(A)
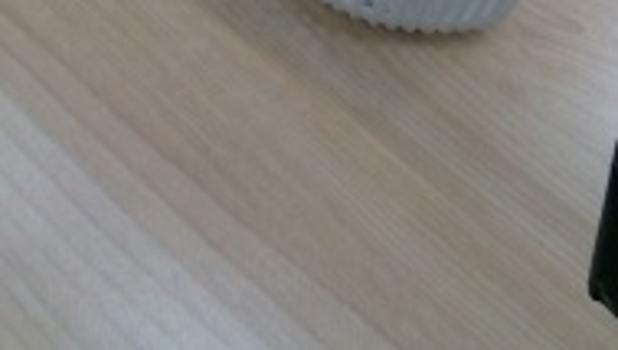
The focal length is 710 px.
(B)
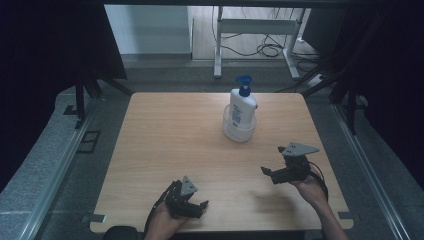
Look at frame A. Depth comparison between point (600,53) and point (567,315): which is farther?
point (600,53)
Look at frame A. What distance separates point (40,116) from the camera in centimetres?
21.1 centimeters
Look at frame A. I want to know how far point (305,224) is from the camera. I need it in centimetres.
21.0 centimeters
